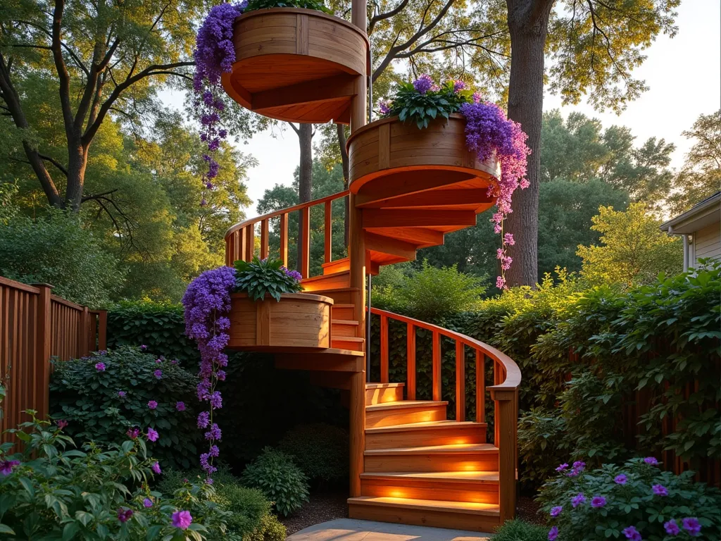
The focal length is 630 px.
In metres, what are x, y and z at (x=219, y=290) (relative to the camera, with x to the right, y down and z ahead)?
(-1.13, 0.16, 5.03)

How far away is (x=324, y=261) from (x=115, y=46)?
8545mm

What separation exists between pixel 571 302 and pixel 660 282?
135 cm

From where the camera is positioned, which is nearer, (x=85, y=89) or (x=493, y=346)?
(x=493, y=346)

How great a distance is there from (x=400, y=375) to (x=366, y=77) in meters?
3.17

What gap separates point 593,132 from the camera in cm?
2484

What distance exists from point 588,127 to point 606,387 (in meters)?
23.1

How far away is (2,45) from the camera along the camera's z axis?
11.4 m

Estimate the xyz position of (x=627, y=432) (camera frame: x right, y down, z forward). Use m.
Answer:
(1.77, 1.07, 4.18)

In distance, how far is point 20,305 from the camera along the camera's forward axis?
4.10 metres

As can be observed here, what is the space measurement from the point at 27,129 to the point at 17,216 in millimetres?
3419

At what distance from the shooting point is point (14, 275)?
7.14 m

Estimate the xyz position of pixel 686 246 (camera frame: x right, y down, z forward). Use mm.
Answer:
(5036, -365, 9750)

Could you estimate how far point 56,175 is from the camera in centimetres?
1462

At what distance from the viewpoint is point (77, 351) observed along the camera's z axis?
568 centimetres

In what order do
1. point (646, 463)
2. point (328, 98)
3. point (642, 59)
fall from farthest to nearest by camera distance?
1. point (642, 59)
2. point (328, 98)
3. point (646, 463)

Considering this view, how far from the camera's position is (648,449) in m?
3.92

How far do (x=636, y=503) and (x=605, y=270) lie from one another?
1275 centimetres

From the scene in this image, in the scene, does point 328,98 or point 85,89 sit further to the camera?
point 85,89

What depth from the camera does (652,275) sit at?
1393 centimetres

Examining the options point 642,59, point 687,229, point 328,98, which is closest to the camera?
point 328,98

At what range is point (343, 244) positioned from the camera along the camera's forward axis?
61.9 ft
